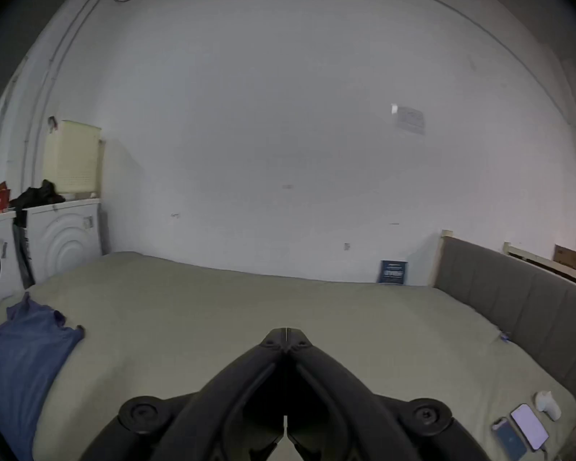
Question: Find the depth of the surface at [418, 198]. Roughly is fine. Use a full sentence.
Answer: The range from the camera to the surface at [418, 198] is 102 cm.

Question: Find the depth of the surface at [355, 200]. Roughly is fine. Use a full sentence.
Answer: The range from the camera to the surface at [355, 200] is 104 cm.

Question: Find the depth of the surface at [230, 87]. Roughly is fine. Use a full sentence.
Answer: The range from the camera to the surface at [230, 87] is 96 cm.

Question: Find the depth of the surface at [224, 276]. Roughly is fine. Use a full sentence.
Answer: The range from the camera to the surface at [224, 276] is 96 cm.

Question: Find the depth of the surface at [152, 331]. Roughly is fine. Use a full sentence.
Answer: The range from the camera to the surface at [152, 331] is 46 cm.

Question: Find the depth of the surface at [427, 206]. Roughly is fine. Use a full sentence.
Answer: The range from the camera to the surface at [427, 206] is 103 cm.

